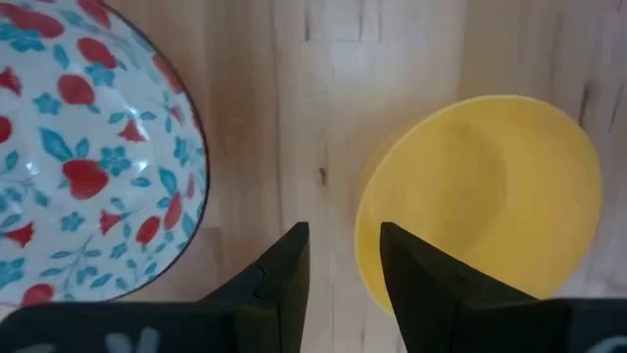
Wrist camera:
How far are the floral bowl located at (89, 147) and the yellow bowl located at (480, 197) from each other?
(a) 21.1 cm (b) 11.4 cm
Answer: a
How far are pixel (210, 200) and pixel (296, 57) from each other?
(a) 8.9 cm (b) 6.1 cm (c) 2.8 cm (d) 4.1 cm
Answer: a
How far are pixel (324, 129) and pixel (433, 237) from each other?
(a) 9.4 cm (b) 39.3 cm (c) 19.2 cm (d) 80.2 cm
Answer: a
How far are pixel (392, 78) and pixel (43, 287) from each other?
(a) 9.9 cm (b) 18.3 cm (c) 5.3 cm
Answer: b
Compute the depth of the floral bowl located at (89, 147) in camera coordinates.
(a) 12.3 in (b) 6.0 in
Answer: b
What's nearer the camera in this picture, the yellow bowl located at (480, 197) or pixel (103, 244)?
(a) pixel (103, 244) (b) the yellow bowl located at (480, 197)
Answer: a
